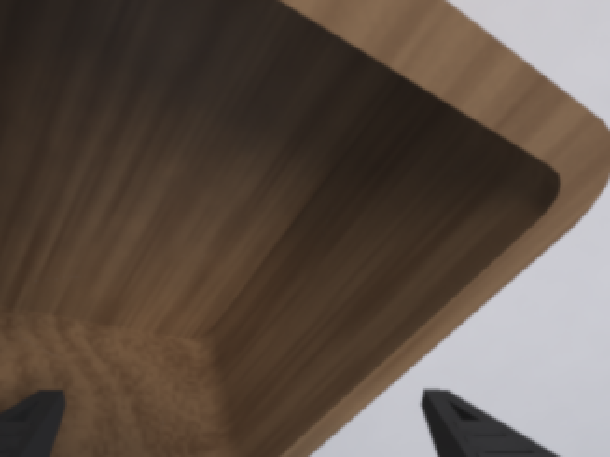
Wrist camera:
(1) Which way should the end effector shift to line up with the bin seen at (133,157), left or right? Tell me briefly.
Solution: The bin lies to the gripper's left.
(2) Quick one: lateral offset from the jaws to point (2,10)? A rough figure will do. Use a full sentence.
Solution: The side-to-side move that centers the gripper on point (2,10) is 4cm to the left.
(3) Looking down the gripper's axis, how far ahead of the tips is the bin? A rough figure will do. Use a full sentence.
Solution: The axial distance from the jaws to the bin is 3cm.
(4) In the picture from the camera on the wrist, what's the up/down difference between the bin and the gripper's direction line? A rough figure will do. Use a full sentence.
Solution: Relative to where the jaws point in the wrist view, the bin is 4cm up.
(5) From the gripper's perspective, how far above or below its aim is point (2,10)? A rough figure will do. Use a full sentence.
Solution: To bring the jaws onto point (2,10) vertically in the wrist view, the gripper should travel 7cm up.
